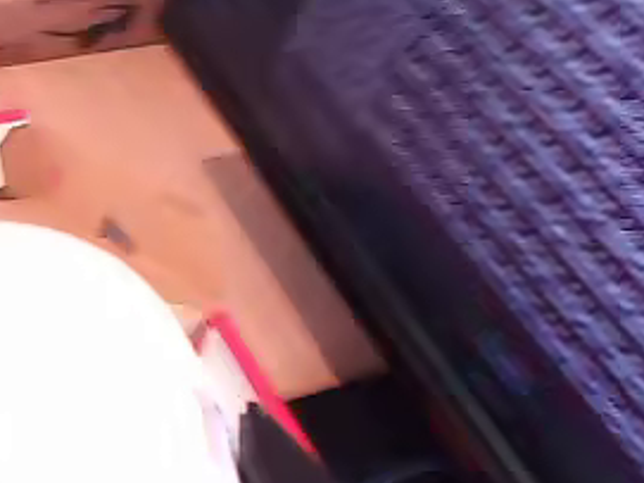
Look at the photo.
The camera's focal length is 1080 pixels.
estimated depth of the spot at (457, 434) = 432 mm
the spot at (559, 441) depth = 391 mm
the spot at (457, 253) distance to camera = 418 mm
the spot at (438, 365) depth (from camera) = 435 mm
the spot at (169, 165) rearward offset from the spot at (573, 36) = 309 mm
range to the spot at (516, 146) = 389 mm
measured distance the spot at (559, 441) to the spot at (573, 36) = 138 mm
